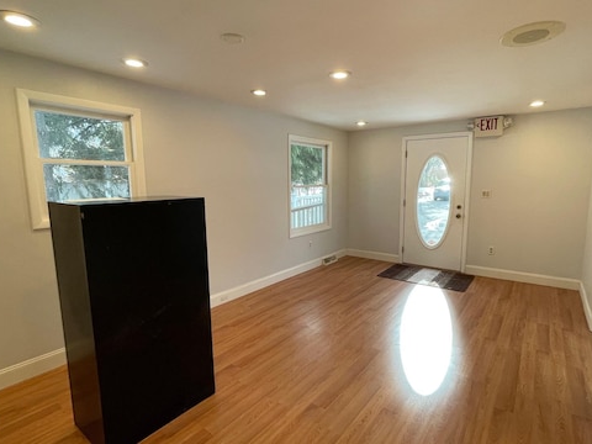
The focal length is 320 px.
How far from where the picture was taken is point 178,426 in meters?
2.04

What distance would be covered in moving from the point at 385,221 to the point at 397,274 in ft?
3.59

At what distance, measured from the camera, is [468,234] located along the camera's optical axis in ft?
15.5

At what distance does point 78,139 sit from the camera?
2794 mm

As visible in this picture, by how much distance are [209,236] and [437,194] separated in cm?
349

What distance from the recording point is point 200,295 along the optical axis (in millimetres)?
2214

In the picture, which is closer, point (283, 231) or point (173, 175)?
point (173, 175)

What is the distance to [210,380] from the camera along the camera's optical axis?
2.29m

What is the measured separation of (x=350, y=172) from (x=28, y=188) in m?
4.57

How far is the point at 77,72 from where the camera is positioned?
2.68 meters

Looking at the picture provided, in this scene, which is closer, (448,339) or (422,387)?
(422,387)

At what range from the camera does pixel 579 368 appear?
2.37 meters

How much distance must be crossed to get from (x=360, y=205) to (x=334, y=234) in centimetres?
73

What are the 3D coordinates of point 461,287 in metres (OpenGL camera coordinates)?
(2.23, -0.88, -4.18)

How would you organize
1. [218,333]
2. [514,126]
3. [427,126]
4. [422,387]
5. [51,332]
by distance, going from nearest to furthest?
[422,387], [51,332], [218,333], [514,126], [427,126]

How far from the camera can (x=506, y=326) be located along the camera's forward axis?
10.1 ft

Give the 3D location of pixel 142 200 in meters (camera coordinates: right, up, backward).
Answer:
(-0.87, 0.12, -1.93)

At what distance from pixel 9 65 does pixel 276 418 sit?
296cm

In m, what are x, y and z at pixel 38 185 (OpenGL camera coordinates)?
(-1.89, 0.27, -2.56)

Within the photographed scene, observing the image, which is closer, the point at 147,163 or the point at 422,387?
the point at 422,387

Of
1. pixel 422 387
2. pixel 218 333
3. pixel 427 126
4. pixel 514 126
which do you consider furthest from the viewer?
pixel 427 126

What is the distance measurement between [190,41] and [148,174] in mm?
1442

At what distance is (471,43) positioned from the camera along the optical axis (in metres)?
2.00
